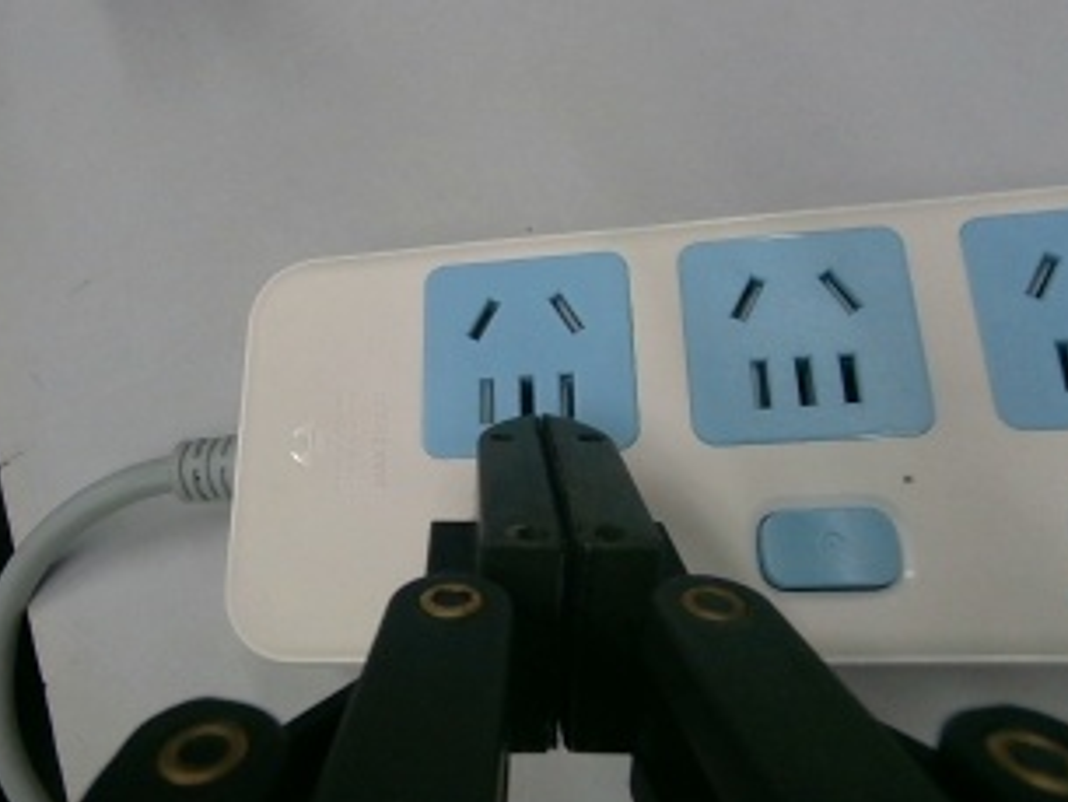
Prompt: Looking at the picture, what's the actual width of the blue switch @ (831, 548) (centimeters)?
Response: Roughly 1.1 cm

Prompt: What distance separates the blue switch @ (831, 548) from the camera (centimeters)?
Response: Roughly 10.6 cm

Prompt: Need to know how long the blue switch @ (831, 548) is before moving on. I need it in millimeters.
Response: Roughly 18 mm

